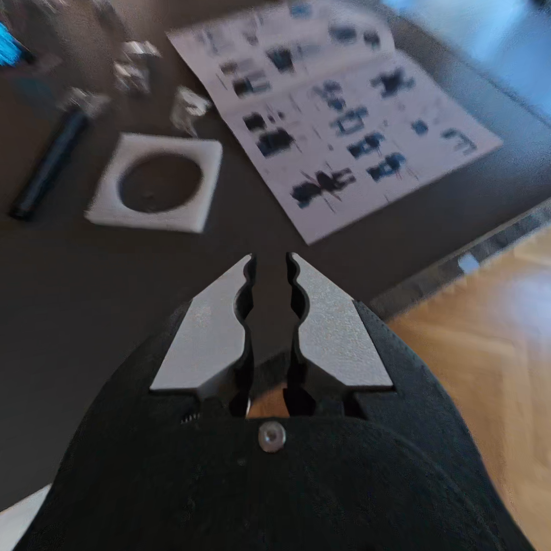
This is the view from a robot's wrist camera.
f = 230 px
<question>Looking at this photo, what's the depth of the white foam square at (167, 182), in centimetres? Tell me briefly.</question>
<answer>About 26.3 centimetres from the camera.</answer>
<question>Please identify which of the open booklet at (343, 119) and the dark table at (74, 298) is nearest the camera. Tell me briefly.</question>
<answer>It's the dark table.</answer>
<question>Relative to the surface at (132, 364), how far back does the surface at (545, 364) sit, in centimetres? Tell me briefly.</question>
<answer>Close to 113.1 centimetres.</answer>
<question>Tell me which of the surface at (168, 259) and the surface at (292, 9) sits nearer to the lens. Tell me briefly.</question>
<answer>That would be the surface at (168, 259).</answer>
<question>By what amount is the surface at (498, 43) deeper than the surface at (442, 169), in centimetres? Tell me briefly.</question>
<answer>Estimated 8.6 centimetres.</answer>
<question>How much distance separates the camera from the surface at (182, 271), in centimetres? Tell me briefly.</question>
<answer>It's 22.8 centimetres away.</answer>
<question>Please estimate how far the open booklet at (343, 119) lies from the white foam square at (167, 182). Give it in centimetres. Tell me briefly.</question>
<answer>approx 23.3 centimetres</answer>
